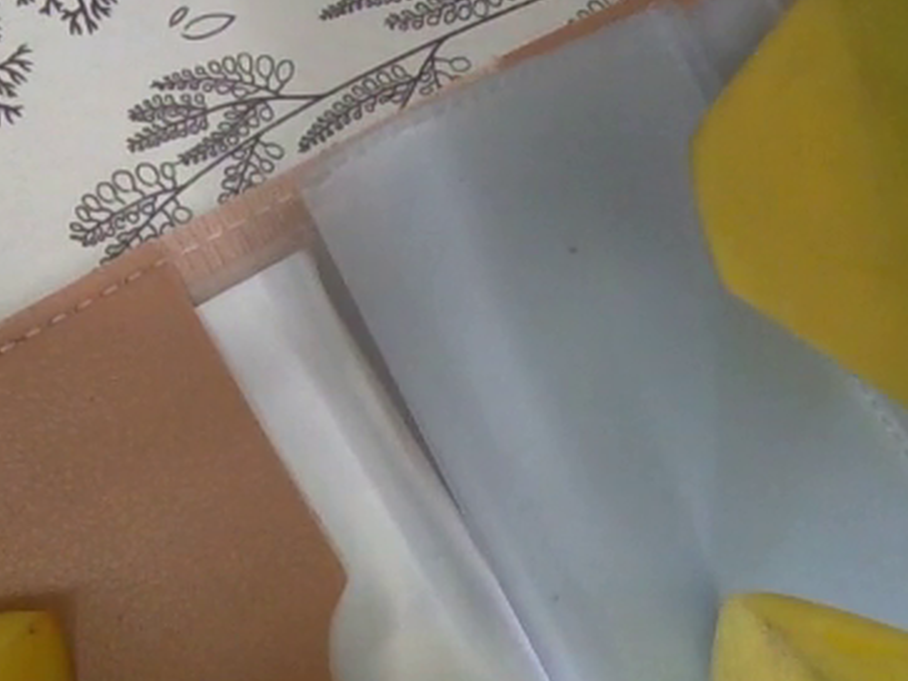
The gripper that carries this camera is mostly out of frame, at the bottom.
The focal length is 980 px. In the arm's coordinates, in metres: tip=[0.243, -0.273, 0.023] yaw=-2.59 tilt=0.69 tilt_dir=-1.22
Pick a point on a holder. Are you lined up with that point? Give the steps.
Holder: pixel (38, 522)
Going straight down, the gripper lands at: (372, 640)
Error right in the image ≈ -0.035 m
Error up in the image ≈ 0.013 m
Image right, in the arm's axes = (cos(yaw), sin(yaw)) = (cos(-2.59), sin(-2.59)) = (-0.852, -0.524)
Image up, in the arm's axes = (-sin(yaw), cos(yaw)) = (0.524, -0.852)
Move = error right × image right + error up × image up = -0.035 × (-0.852, -0.524) + 0.013 × (0.524, -0.852) = (0.037, 0.007) m
Target = tip + move = (0.243, -0.273) + (0.037, 0.007) = (0.280, -0.266) m
Distance to move = √(0.037² + 0.007²) = 0.038 m
Lined up (within 0.02 m)? 0.038 ≥ 0.02, so no
